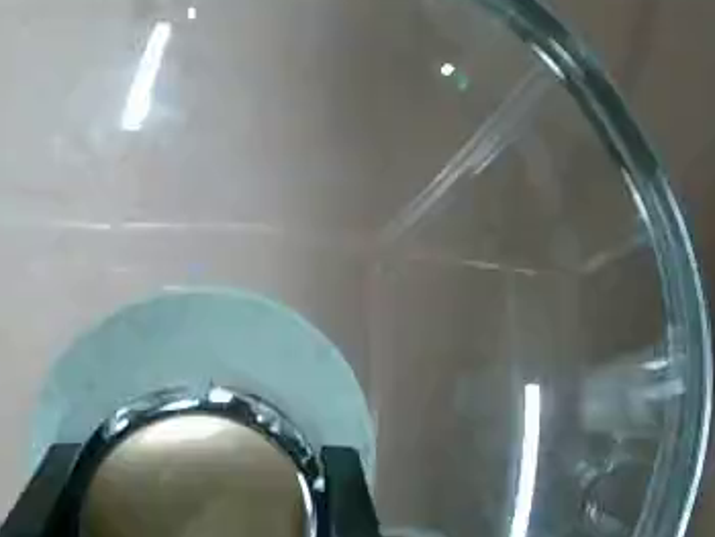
From the viewpoint of this shot, is point [648, 186] under 0.3 m away?
Answer: Yes.
Distance from point [648, 186] to point [350, 321] in meters?
Answer: 0.248 m.
Is point [697, 315] at less than 0.36 m from the camera?
Answer: Yes.
Is the gap between the camera and point [662, 37] smaller than 0.3 m?
Answer: No.
What's the distance to point [325, 217] from the camera position in meters?
Answer: 0.409 m.
Camera-to-point [423, 376] range in meters?
Answer: 0.438 m.
Point [685, 125] is how far from the camera in meters?
Answer: 0.461 m.
